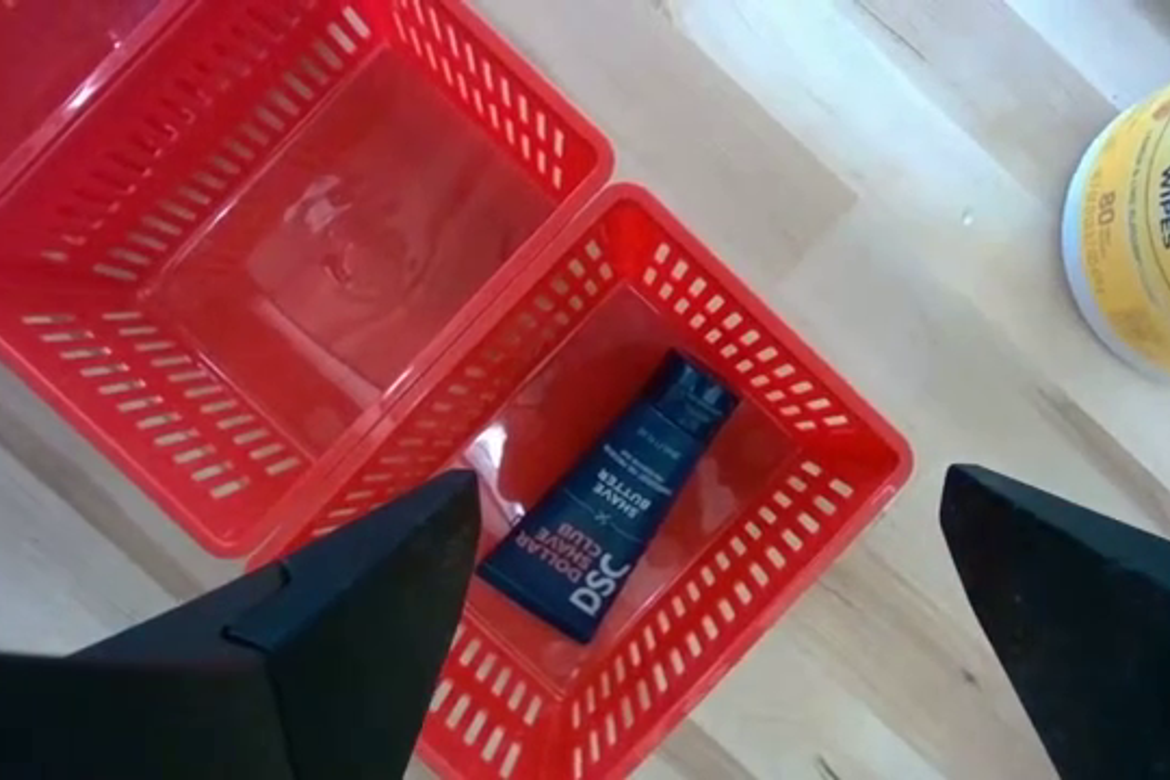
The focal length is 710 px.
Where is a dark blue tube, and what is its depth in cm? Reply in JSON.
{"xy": [620, 510], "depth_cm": 22.6}
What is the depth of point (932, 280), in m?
0.253
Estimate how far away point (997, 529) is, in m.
0.093
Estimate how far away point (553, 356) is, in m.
0.243
